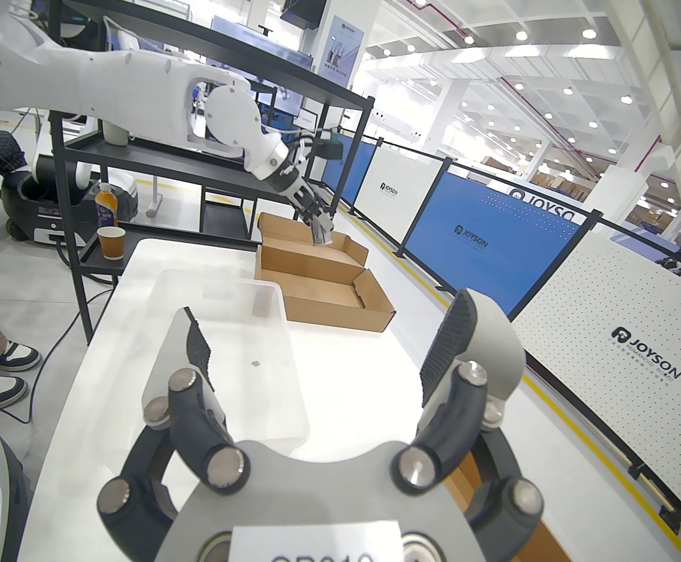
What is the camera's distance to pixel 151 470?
6.5 centimetres

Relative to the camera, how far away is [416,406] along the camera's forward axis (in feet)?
1.436

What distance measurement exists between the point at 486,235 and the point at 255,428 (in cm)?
241.0

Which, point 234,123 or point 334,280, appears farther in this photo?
point 334,280

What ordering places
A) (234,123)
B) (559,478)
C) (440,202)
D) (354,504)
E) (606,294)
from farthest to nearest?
(440,202) > (606,294) > (559,478) > (234,123) > (354,504)

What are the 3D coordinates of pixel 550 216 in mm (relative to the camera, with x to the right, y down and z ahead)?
(1593, -454, 1764)

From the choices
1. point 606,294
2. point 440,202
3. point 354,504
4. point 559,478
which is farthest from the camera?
point 440,202

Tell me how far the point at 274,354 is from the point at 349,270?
1.383ft

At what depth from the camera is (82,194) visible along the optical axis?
49.13 inches

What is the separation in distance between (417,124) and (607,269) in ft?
14.852

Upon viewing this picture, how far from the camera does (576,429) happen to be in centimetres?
133.3

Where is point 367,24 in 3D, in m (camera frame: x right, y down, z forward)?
(0.250, -1.812, 1.680)

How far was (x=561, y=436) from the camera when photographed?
4.132 ft

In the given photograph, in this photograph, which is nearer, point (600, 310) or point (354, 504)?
point (354, 504)

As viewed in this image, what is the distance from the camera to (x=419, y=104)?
187.07 inches

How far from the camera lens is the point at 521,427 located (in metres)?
1.242

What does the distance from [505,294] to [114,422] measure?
237.2 cm

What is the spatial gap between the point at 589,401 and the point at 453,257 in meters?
1.438

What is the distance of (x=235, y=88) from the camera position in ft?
1.083

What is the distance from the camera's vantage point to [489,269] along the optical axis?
212.7 centimetres

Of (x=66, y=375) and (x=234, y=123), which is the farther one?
(x=66, y=375)

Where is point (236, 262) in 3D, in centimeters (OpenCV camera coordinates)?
(-25.6, -4.0, 67.5)

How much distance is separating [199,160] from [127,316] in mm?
823
